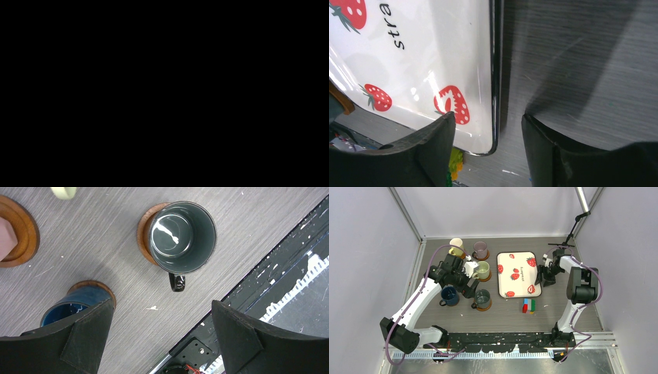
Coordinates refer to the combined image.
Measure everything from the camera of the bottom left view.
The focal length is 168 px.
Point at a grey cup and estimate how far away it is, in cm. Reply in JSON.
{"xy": [182, 235], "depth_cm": 29.6}
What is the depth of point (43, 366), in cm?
6.4
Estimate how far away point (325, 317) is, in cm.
41.8
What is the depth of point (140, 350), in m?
0.368
